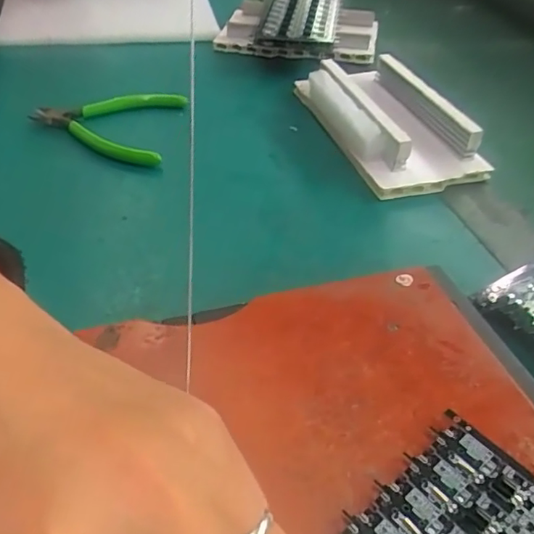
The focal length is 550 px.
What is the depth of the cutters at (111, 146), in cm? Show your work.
Edges: (38, 108), (183, 108)
Physical size ≈ 11.2 cm
Apparent size = 183 - 38 = 145 px
Distance = focal length × physical size / apparent size = 550 × 11.2 / 145 = 42.5 cm
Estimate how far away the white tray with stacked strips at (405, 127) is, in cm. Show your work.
Edges: (332, 60), (437, 192)
Physical size ≈ 13.3 cm
Apparent size = √((437 - 332)² + (192 - 60)²) = 169 px
Distance = focal length × physical size / apparent size = 550 × 13.3 / 169 = 43.3 cm
